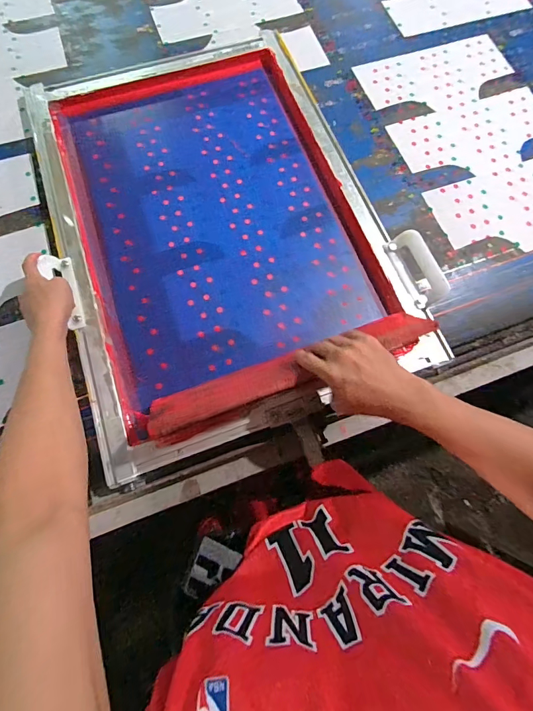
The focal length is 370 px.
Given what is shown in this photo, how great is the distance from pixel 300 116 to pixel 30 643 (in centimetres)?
79.3

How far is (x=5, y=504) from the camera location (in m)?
0.34

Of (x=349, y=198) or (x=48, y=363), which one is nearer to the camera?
(x=48, y=363)

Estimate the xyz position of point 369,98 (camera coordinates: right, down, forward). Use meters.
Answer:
(0.210, -0.529, 0.706)

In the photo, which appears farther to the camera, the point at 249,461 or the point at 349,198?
the point at 349,198

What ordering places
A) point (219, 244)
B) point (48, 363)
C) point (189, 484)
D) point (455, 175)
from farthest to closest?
point (455, 175) → point (219, 244) → point (189, 484) → point (48, 363)

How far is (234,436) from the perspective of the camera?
1.835 ft

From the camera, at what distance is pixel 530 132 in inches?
28.12

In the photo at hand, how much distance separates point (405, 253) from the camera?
2.094 ft

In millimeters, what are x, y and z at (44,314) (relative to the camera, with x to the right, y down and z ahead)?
(-287, -55, 460)

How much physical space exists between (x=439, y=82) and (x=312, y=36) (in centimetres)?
29.0

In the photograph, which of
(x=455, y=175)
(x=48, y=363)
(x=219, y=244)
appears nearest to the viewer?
(x=48, y=363)

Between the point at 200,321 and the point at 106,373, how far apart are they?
162mm

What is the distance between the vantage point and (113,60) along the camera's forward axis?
27.06 inches

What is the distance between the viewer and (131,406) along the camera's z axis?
56.4 centimetres

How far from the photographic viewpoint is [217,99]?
2.245ft

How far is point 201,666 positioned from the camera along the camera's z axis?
0.28 metres

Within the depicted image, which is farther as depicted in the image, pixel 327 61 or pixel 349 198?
pixel 327 61

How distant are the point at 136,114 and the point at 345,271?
0.52 meters

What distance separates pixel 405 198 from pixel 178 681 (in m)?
0.71

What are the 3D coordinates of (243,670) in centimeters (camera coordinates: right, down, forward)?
(-1.7, 19.9, 27.9)

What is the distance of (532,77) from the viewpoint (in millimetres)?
747

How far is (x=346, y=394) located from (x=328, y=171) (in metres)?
0.43
